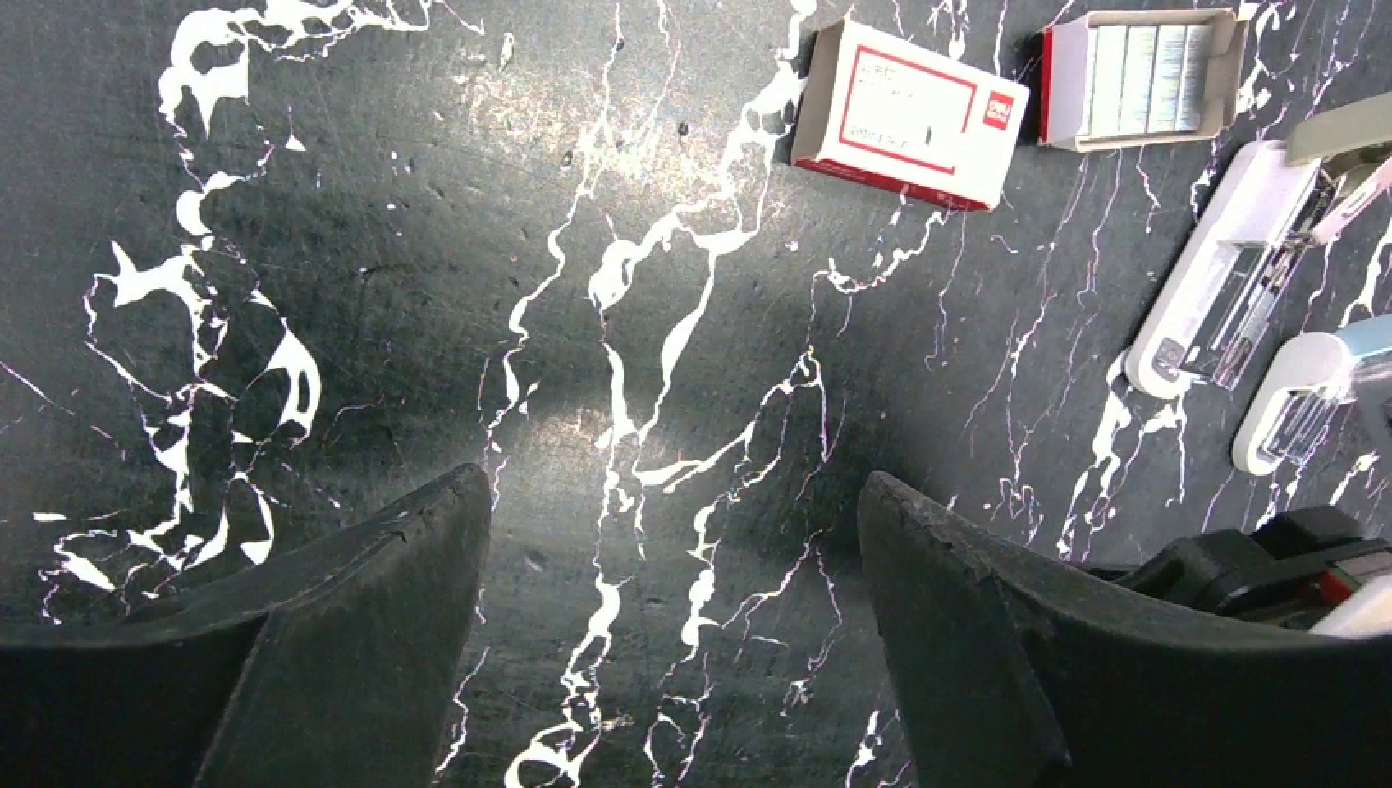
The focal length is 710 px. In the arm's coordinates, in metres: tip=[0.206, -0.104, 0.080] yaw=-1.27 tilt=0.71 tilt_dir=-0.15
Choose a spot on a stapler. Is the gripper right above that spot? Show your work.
Stapler: pixel (1302, 181)
Going straight down, the gripper lands at: (593, 405)
Error right in the image ≈ 0.256 m
Error up in the image ≈ 0.068 m
Image right, in the arm's axes = (cos(yaw), sin(yaw)) = (cos(-1.27), sin(-1.27)) = (0.296, -0.955)
Image up, in the arm's axes = (-sin(yaw), cos(yaw)) = (0.955, 0.296)
Move = error right · image right + error up · image up = 0.256 · (0.296, -0.955) + 0.068 · (0.955, 0.296) = (0.141, -0.224) m
New position = tip + move = (0.206, -0.104) + (0.141, -0.224) = (0.347, -0.328) m
Distance to move = √(0.141² + (-0.224)²) = 0.265 m
Lined up (within 0.02 m)? 0.265 ≥ 0.02, so no
